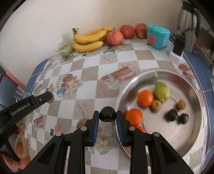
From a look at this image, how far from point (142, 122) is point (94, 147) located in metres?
0.12

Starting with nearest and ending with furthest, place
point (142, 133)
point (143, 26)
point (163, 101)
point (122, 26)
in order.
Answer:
point (142, 133), point (163, 101), point (143, 26), point (122, 26)

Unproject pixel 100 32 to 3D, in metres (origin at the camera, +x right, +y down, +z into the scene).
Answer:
(-0.027, -0.256, 0.285)

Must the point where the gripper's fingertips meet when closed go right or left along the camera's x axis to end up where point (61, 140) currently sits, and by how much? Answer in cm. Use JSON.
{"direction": "left", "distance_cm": 4.1}

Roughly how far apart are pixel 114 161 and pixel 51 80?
402 millimetres

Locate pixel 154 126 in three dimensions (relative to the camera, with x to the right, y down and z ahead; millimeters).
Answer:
(106, 76, 148)

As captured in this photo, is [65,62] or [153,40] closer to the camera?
[153,40]

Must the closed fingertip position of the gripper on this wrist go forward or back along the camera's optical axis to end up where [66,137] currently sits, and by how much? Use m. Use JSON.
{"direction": "back", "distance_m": 0.064}

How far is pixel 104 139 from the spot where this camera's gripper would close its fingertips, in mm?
80

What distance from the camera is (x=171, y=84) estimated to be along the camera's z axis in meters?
0.17

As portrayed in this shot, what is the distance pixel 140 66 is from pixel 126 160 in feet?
0.83

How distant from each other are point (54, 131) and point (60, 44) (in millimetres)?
514

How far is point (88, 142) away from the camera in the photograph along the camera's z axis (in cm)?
6.2

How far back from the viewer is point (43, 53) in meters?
0.47

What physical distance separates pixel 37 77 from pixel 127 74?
0.54 metres

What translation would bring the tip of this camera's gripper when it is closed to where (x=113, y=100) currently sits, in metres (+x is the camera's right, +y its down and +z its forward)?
(0.016, -0.016, 0.075)

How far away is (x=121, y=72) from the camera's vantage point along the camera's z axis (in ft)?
0.77

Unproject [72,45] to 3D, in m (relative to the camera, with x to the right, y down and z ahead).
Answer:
(-0.172, -0.233, 0.343)

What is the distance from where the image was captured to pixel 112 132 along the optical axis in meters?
0.17

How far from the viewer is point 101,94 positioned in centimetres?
22.1

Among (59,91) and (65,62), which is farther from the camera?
(65,62)

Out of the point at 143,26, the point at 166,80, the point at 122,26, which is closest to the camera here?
the point at 166,80

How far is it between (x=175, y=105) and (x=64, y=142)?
23.0 centimetres

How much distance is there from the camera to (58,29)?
12.96 inches

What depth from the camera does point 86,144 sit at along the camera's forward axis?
0.06 meters

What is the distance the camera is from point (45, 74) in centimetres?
36.9

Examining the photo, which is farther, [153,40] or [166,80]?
[153,40]
